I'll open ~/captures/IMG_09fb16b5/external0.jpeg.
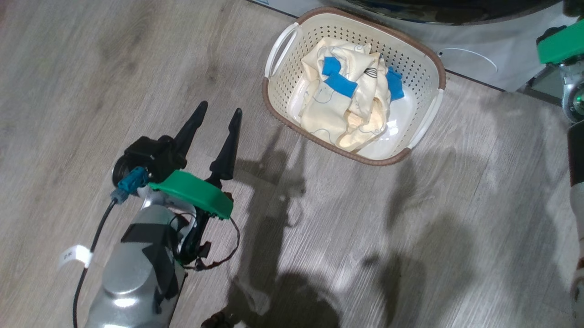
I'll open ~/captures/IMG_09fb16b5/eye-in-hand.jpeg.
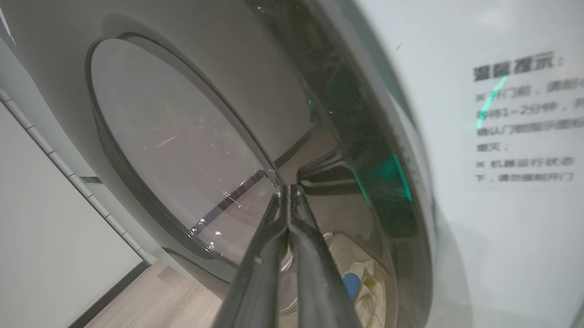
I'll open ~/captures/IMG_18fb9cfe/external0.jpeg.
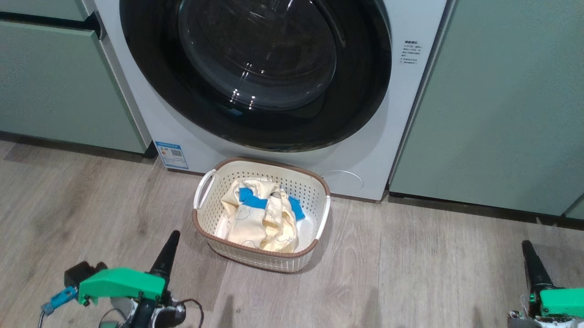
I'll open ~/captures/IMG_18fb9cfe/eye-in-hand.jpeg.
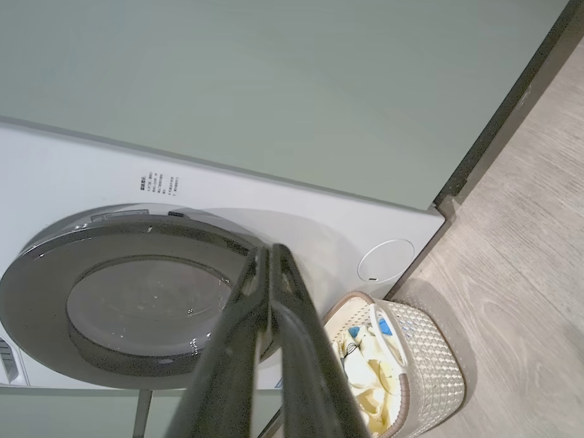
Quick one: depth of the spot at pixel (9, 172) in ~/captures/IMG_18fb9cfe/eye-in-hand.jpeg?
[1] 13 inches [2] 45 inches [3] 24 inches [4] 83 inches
[1]
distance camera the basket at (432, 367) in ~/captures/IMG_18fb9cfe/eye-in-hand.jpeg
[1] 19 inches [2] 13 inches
[1]
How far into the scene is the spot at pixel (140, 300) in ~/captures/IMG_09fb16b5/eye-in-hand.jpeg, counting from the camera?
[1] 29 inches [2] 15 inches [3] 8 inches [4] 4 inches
[1]
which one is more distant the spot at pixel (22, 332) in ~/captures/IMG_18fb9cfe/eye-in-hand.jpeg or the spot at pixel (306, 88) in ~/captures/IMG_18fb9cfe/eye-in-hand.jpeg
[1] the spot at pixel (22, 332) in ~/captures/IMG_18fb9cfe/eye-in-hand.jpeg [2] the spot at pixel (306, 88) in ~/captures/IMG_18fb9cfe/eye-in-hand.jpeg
[1]
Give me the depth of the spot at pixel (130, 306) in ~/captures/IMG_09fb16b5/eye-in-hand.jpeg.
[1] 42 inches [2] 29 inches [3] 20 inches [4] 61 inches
[2]
